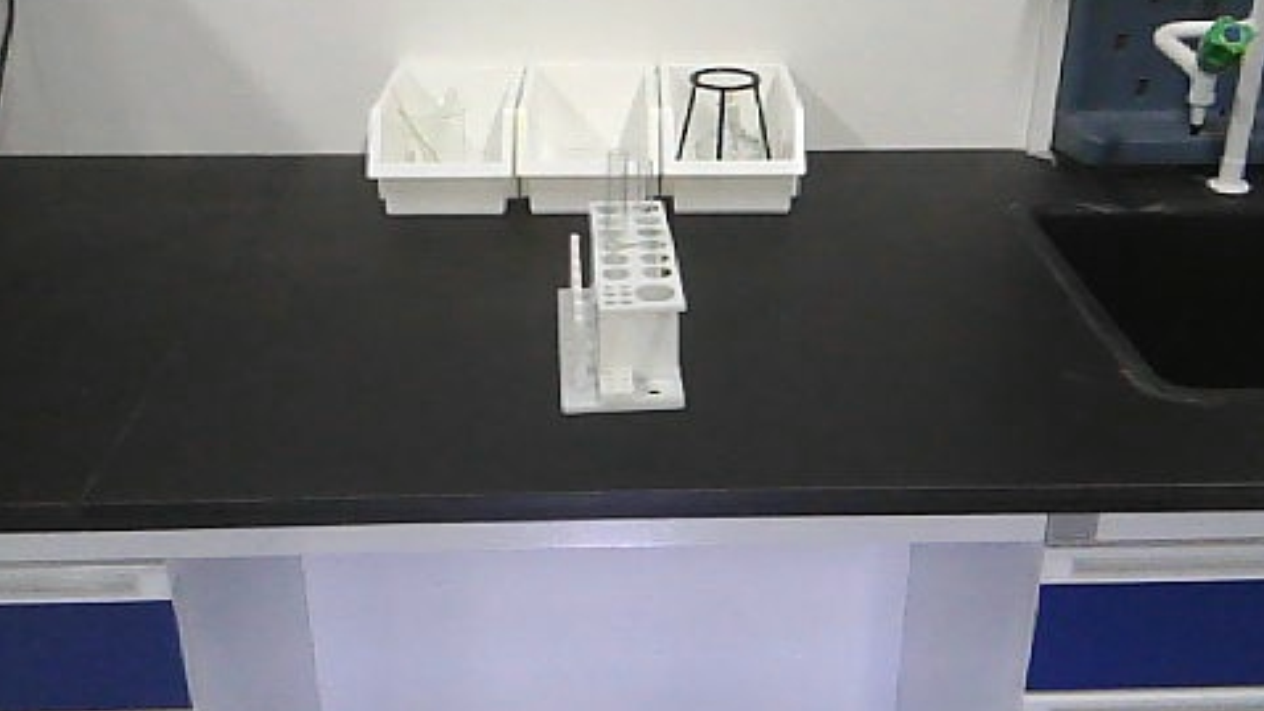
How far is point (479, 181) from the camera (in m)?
1.39
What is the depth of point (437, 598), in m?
1.44
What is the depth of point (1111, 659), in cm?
106.1
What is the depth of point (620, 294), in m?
1.04
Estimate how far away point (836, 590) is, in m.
1.44
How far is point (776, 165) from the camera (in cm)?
138.5
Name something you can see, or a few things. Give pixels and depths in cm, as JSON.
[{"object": "clear glass test tube front", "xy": [617, 202], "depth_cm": 117.2}, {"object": "clear flask in right bin", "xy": [741, 136], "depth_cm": 152.7}, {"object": "black wire tripod stand", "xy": [696, 83], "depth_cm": 154.8}, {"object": "white test tube rack", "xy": [617, 344], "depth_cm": 106.9}, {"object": "white gooseneck lab faucet", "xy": [1215, 43], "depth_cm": 123.5}]
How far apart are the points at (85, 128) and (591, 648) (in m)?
0.89
